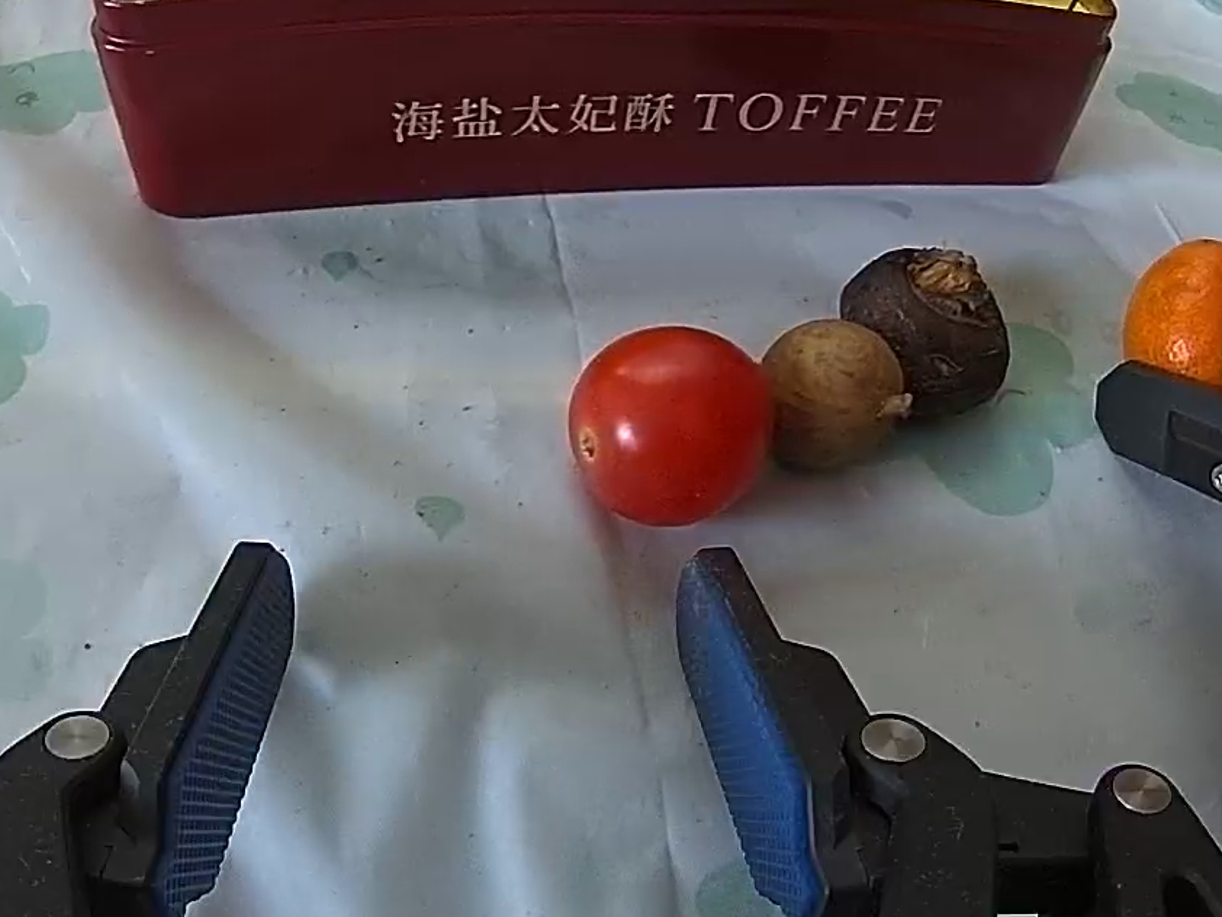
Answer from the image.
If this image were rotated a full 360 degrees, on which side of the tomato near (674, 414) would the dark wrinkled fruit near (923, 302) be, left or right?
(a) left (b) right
(b)
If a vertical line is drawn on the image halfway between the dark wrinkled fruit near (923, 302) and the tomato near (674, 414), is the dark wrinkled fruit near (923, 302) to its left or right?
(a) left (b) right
(b)
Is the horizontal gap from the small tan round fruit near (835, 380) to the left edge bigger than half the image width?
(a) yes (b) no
(a)
